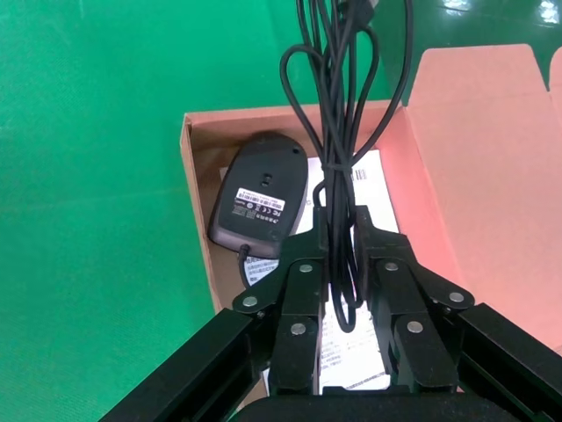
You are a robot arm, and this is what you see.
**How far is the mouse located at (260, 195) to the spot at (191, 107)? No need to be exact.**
9 centimeters

